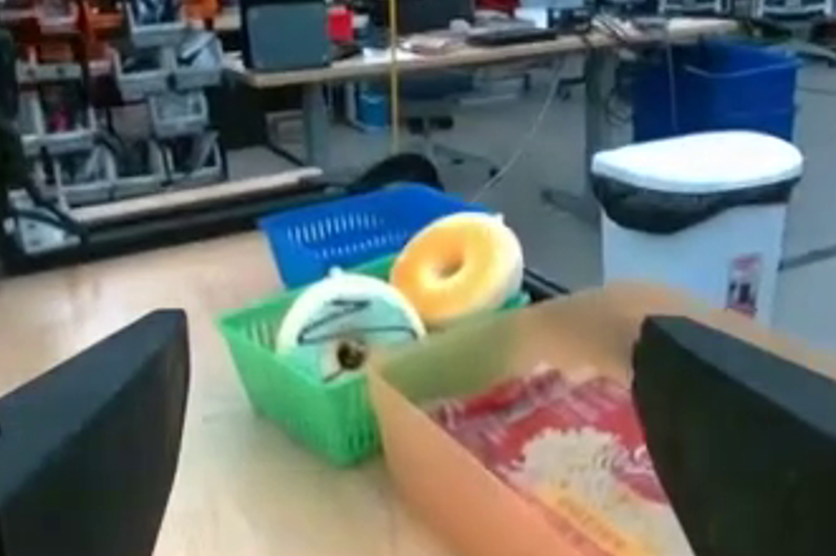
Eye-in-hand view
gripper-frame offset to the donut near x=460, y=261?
It's 2.7 inches right, 5.8 inches down and 13.7 inches forward in the gripper's frame.
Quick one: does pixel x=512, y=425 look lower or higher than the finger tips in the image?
In the image, pixel x=512, y=425 appears lower than the finger tips.
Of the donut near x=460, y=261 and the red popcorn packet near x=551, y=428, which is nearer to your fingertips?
The red popcorn packet is closer.
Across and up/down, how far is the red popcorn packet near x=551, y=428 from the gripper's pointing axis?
Move 3.7 inches right and 7.1 inches down.
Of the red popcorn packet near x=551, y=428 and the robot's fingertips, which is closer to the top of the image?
The robot's fingertips are nearer the top of the image than the red popcorn packet near x=551, y=428.
